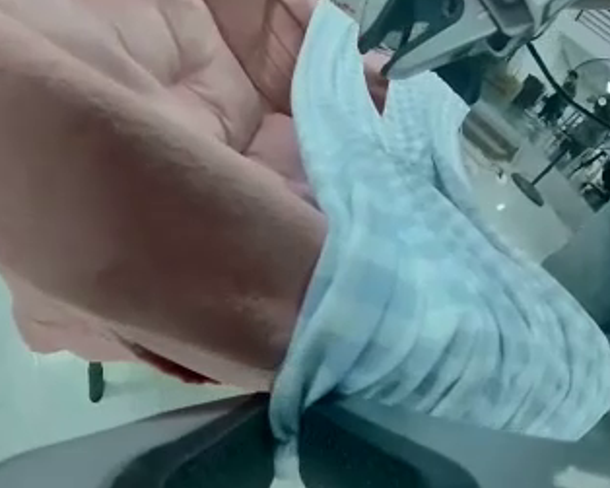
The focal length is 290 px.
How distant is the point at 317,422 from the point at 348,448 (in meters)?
0.02

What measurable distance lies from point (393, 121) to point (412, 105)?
0.215 feet

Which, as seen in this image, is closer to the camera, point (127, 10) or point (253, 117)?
point (127, 10)

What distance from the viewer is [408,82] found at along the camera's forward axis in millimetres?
456

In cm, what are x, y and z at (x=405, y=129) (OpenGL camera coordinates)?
(14.5, 16.4, -40.1)

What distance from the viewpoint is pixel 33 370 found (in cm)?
43.4

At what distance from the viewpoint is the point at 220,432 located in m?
0.07

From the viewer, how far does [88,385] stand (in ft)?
1.55

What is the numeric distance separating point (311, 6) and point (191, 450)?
56.9 cm

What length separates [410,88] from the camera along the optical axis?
1.482 feet

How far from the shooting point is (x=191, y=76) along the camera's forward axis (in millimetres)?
356

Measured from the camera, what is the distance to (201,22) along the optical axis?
343mm

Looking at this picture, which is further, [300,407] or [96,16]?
[96,16]

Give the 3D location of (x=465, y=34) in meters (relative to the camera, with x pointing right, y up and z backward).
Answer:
(0.129, 0.165, -0.191)

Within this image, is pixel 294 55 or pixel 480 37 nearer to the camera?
pixel 480 37

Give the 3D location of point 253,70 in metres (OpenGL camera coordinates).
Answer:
(-0.084, 0.296, -0.455)

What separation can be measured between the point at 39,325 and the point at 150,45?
33.0 cm

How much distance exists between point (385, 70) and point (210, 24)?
30.9 cm

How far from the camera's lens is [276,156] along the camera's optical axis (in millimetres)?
477

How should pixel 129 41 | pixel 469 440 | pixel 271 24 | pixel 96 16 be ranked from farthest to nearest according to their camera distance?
pixel 271 24 → pixel 129 41 → pixel 96 16 → pixel 469 440

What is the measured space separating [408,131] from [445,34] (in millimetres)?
209

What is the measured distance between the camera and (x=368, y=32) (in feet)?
0.70

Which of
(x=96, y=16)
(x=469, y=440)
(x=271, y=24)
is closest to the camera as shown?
(x=469, y=440)
